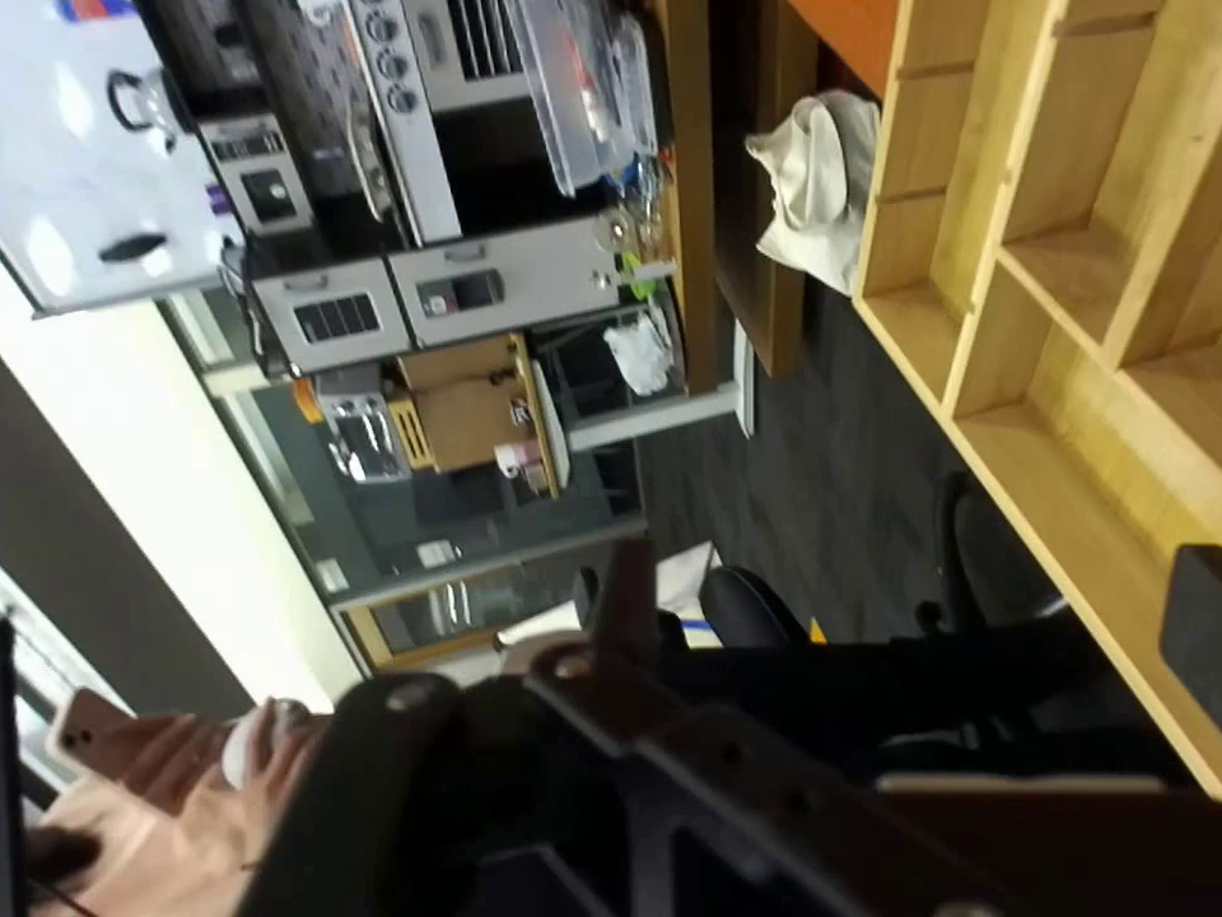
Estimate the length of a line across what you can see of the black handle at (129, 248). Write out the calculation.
True span ≈ 12.7 cm
Opposite edges: (101, 260), (164, 235)
Span in pixels = √((164 - 101)² + (260 - 235)²) = 68 px
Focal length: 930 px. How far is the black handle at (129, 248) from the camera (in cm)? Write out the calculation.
Depth = focal length × true span / span in pixels = 930 × 12.7 / 68 = 173.7 cm
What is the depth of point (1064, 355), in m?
0.338
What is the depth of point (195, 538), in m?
3.317
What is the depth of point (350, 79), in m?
1.735
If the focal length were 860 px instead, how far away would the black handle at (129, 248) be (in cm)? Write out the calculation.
Depth = focal length × true span / span in pixels = 860 × 12.7 / 68 = 160.6 cm
